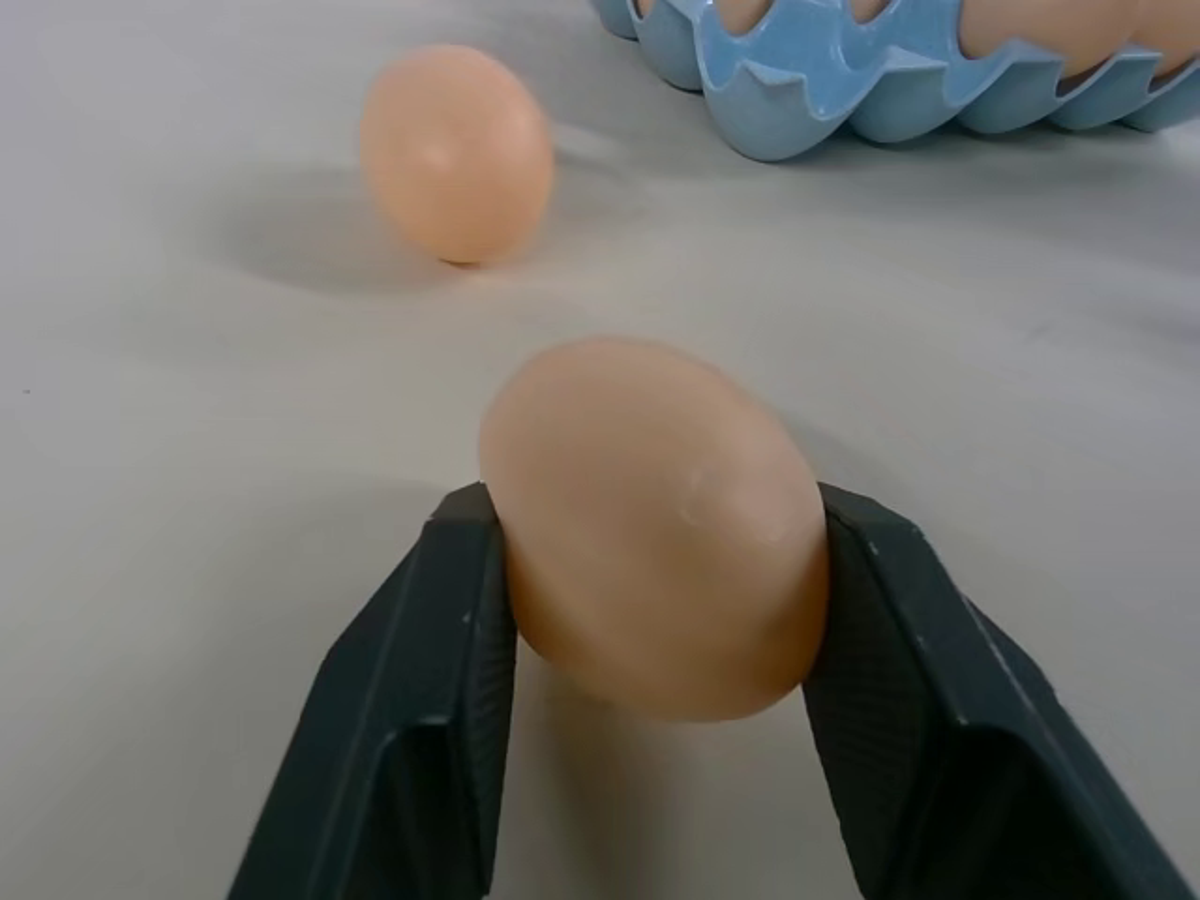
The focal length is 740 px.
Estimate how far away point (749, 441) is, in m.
0.080
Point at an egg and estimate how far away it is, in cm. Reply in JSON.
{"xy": [660, 510], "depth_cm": 7.5}
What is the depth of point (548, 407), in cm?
8.2
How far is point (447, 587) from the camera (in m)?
0.071
